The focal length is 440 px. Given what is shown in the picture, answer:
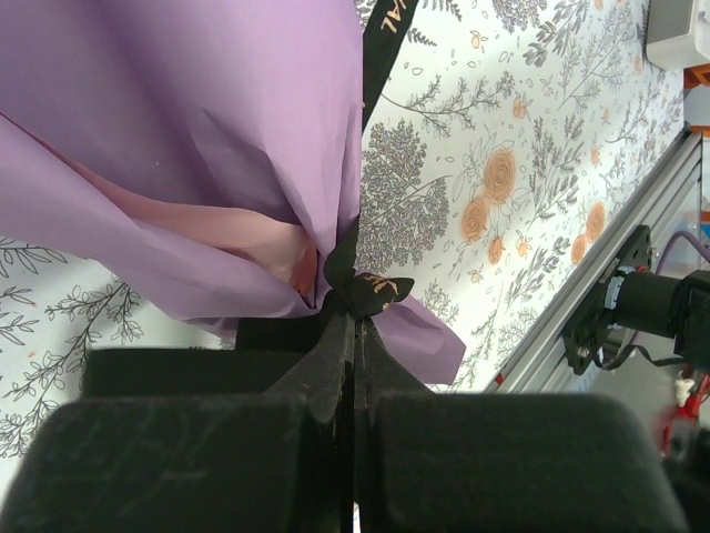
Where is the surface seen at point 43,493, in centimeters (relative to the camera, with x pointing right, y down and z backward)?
(-2.1, 1.6, -3.0)

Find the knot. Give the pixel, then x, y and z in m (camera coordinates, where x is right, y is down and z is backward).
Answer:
(368, 291), at (0.006, 0.008, -0.144)

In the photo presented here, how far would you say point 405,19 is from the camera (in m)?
0.237

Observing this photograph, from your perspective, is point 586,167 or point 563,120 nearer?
point 563,120

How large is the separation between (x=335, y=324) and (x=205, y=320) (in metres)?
0.057

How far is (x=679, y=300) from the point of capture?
410mm

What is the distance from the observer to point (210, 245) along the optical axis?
140mm

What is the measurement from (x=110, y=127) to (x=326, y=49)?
0.246 feet

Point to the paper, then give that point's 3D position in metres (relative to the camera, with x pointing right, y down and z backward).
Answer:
(200, 133), at (-0.046, -0.041, -0.132)

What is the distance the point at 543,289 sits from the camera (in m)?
0.389

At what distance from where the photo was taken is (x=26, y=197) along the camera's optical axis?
0.367 ft

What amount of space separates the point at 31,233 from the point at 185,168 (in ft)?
0.164

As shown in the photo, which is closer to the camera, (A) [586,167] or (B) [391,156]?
(B) [391,156]

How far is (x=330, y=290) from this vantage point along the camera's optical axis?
6.21 inches

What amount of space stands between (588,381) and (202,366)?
19.14 inches

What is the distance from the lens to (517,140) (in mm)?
325

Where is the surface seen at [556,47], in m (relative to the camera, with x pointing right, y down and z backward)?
(0.161, -0.172, -0.337)

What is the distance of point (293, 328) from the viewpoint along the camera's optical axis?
0.515 ft
